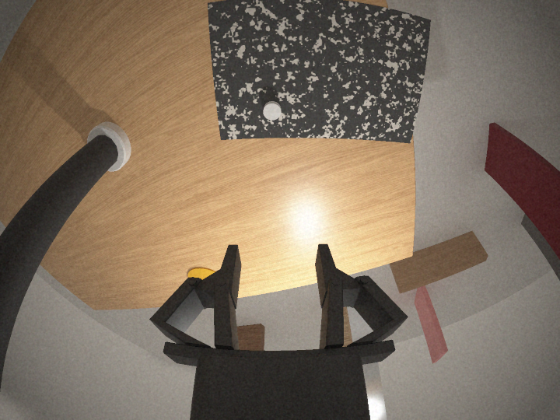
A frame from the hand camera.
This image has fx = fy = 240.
Measured from the camera, the surface at x=153, y=299 is 686 mm away.
Measured from the camera, the surface at x=313, y=64 is 276 mm away.
Measured from the camera, the surface at x=410, y=242 is 501 mm away.
Measured from the camera, the cap near x=271, y=110 is 306 mm away.
Measured from the camera, the surface at x=146, y=172 is 380 mm away.
Measured from the camera, the surface at x=460, y=135 is 1121 mm away.
